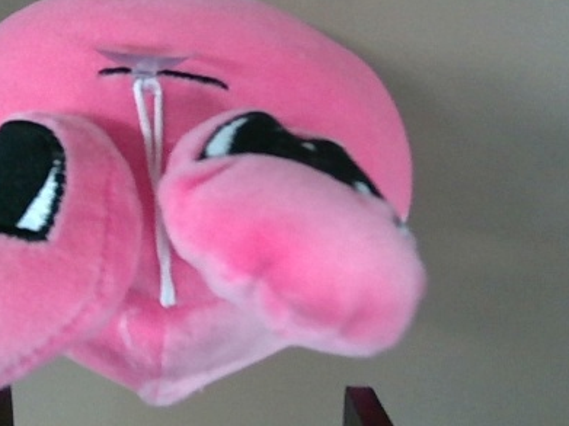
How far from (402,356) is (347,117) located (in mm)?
208

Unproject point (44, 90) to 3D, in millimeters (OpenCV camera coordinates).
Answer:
(-65, -33, 144)

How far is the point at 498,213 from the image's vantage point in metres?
0.301

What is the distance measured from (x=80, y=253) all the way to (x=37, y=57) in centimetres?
7.3

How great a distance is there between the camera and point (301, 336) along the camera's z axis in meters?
0.111

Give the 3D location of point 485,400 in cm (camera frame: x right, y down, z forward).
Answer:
(12.1, 11.4, 36.0)

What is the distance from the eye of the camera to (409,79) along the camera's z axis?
26.8 cm

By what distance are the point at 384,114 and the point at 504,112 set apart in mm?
78

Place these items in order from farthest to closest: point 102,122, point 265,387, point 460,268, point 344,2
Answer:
1. point 265,387
2. point 460,268
3. point 344,2
4. point 102,122

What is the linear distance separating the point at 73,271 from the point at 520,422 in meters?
0.344

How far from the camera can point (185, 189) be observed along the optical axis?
4.48 inches

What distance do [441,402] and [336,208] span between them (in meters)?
0.286

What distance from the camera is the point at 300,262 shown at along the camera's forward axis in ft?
0.352

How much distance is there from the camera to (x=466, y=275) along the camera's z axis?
318 mm

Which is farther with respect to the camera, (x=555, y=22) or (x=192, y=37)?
(x=555, y=22)

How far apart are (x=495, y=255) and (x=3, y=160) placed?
0.266m

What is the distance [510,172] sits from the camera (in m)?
0.291

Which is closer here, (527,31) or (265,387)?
(527,31)

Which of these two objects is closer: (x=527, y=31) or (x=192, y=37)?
(x=192, y=37)

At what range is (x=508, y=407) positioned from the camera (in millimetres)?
362

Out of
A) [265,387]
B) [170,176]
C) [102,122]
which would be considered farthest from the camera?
[265,387]

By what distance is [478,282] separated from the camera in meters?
0.320

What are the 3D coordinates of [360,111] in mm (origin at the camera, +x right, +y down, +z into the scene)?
(24, -33, 185)
